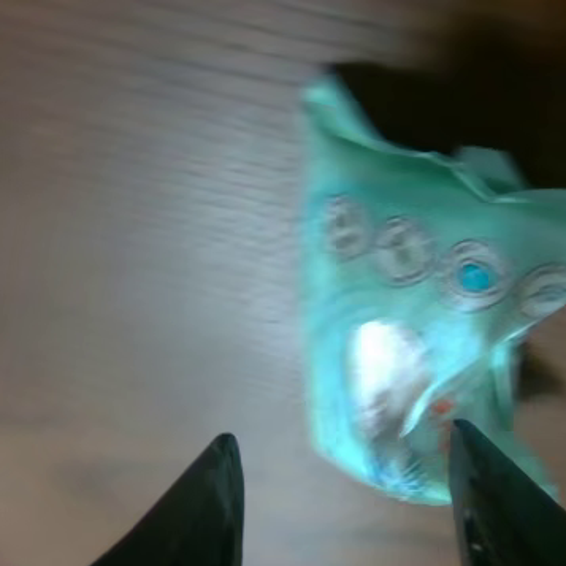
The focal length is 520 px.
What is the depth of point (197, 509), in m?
0.068
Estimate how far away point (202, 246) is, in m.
0.157
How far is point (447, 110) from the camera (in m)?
0.122
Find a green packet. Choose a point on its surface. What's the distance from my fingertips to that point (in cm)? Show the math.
Where the fingertips would meet: pixel (330, 472), depth ≈ 9.5 cm
Green packet: pixel (451, 254), depth ≈ 10.3 cm
Ahead = object depth − fingertip depth = 10.3 − 9.5 = 0.8 cm
Right of the fingertips ≈ 2.4 cm
Down from the fingertips ≈ -4.1 cm
Straight-line distance = √(ahead² + right² + down²) = √(0.8² + 2.4² + (-4.1)²) = 4.8 cm
